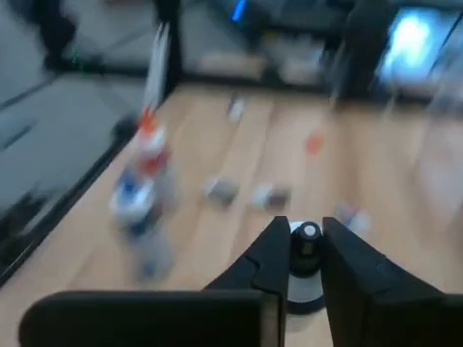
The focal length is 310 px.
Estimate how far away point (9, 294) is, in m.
0.273
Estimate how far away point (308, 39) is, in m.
0.907
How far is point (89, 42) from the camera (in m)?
0.658
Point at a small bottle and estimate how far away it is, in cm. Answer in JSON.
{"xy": [134, 208], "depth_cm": 24.2}
